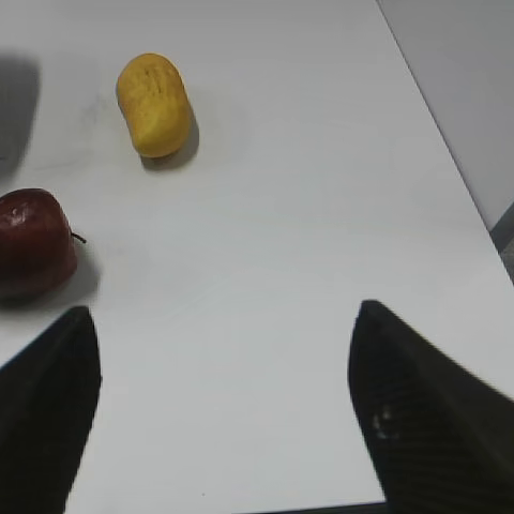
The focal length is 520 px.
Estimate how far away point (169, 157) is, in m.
0.469
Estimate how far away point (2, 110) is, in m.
0.503
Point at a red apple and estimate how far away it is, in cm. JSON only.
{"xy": [10, 244], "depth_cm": 33.6}
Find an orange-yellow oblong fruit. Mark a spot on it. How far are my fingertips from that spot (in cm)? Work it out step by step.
Where the fingertips would meet: at (228, 347), depth ≈ 12.1 cm
Orange-yellow oblong fruit: at (153, 104), depth ≈ 44.3 cm
Forward = object depth - fingertip depth = 44.3 - 12.1 = 32.2 cm
Right of the fingertips ≈ -6.6 cm
Down from the fingertips ≈ -13.8 cm
Straight-line distance = √(forward² + right² + down²) = √(32.2² + (-6.6)² + (-13.8)²) = 35.6 cm
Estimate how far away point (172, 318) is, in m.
0.371
